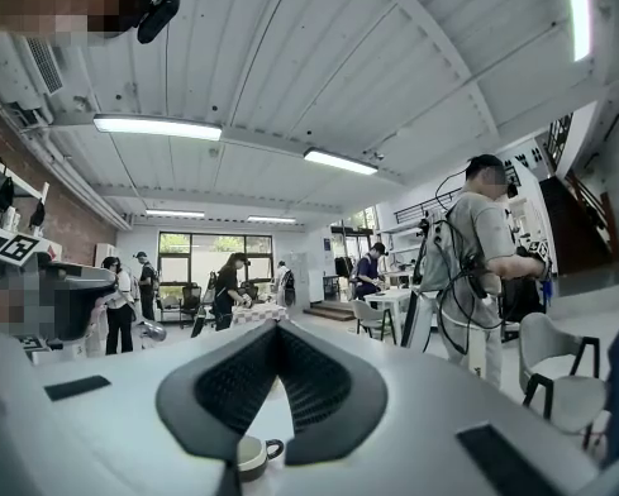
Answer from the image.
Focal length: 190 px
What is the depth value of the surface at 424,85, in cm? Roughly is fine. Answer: 151 cm
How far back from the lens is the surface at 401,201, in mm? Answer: 5361 mm
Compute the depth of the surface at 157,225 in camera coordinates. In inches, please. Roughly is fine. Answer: 152 in
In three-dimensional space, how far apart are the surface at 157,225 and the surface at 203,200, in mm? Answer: 1747 mm
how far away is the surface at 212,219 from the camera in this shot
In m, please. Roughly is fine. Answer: 4.42 m
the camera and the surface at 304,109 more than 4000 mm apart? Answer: No
